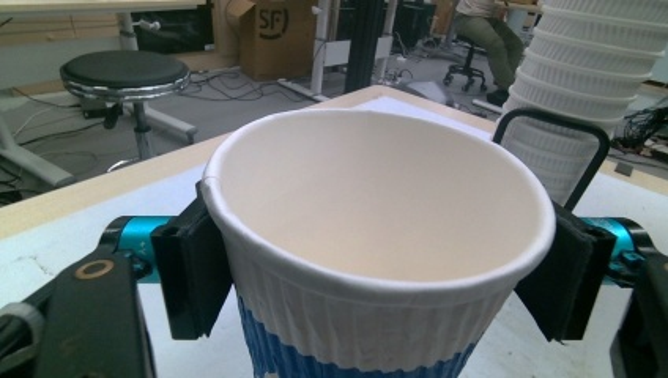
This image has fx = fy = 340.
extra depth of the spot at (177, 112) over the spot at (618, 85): 168 centimetres.
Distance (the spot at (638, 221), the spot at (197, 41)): 266 centimetres.
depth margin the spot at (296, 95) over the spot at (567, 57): 211 centimetres.
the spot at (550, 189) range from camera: 26 centimetres.
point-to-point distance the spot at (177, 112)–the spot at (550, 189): 199 centimetres.
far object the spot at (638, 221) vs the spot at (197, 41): The spot at (197, 41).
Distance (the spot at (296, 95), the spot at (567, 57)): 222 centimetres.
